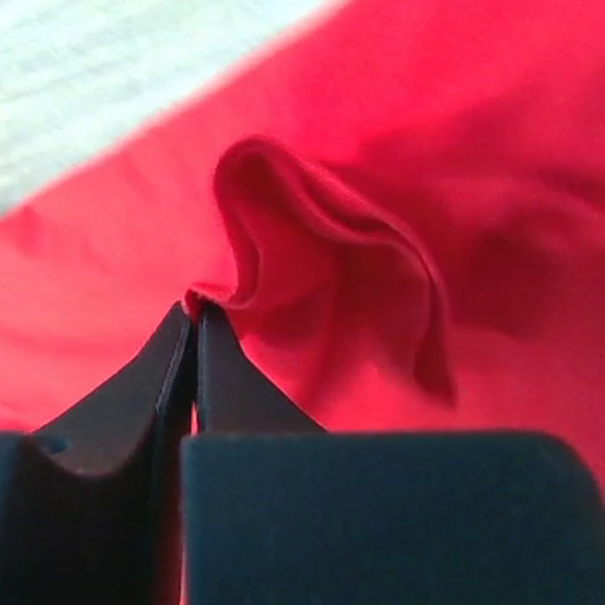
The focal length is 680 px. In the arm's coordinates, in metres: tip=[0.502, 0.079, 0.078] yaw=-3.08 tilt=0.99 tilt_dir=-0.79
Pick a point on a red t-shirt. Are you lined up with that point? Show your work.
Red t-shirt: pixel (340, 240)
Going straight down, the gripper lands at: (274, 290)
Gap right in the picture ≈ 0.008 m
Gap up in the picture ≈ 0.012 m
Picture right, in the arm's axes = (cos(yaw), sin(yaw)) = (cos(-3.08), sin(-3.08)) = (-0.998, -0.062)
Picture up, in the arm's axes = (-sin(yaw), cos(yaw)) = (0.062, -0.998)
Move = gap right * picture right + gap up * picture up = 0.008 * (-0.998, -0.062) + 0.012 * (0.062, -0.998) = (-0.007, -0.012) m
Target = tip + move = (0.502, 0.079) + (-0.007, -0.012) = (0.495, 0.067) m
Distance to move = sqrt((-0.007)^2 + (-0.012)^2) = 0.014 m
Lined up (within 0.02 m)? 0.014 < 0.02, so yes
